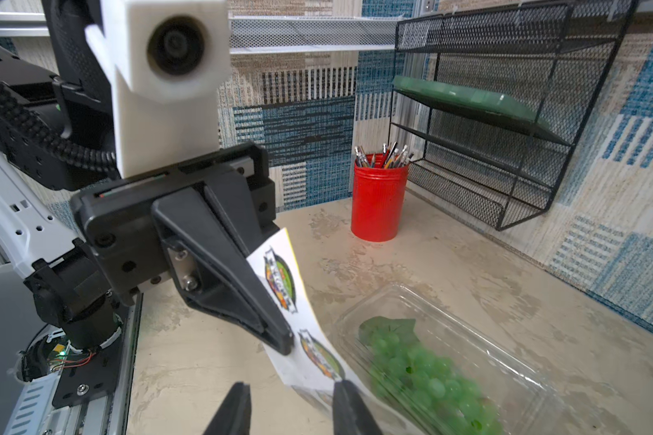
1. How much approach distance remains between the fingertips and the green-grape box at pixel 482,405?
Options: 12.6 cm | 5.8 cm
12.6 cm
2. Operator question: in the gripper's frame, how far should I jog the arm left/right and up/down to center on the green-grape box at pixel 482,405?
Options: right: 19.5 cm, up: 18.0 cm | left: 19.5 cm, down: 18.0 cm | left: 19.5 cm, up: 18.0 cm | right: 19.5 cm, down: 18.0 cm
right: 19.5 cm, down: 18.0 cm
